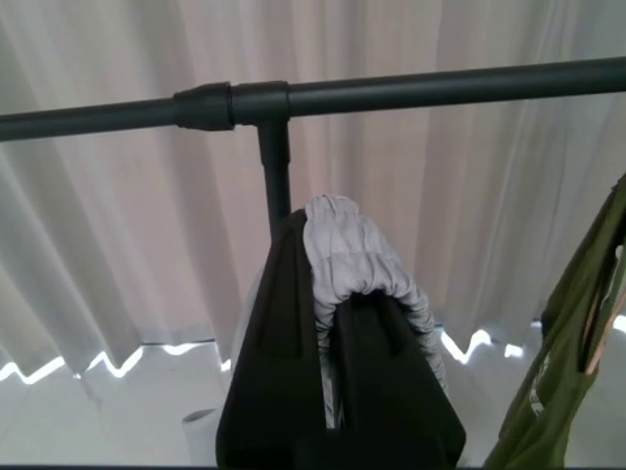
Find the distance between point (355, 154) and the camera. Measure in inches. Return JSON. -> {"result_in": 42.1}
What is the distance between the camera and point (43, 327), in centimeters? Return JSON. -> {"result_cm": 124.9}
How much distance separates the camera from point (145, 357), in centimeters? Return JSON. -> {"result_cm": 141.8}
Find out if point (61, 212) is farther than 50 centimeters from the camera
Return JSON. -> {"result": true}
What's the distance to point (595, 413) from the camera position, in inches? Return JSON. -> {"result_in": 50.7}
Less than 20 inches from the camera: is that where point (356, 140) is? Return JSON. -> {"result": false}
